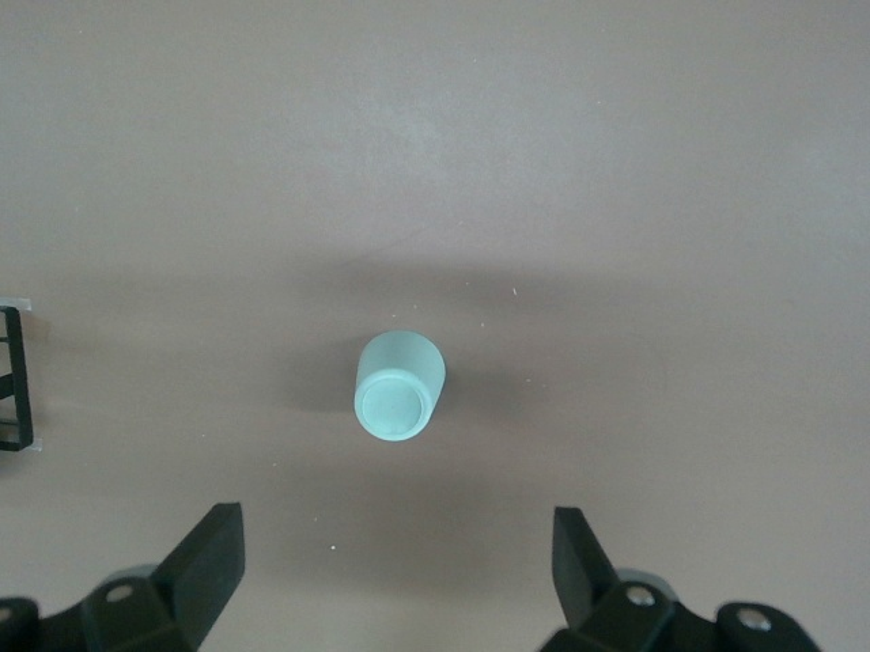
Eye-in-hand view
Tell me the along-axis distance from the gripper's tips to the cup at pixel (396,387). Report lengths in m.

0.216

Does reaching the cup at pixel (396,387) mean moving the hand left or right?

left

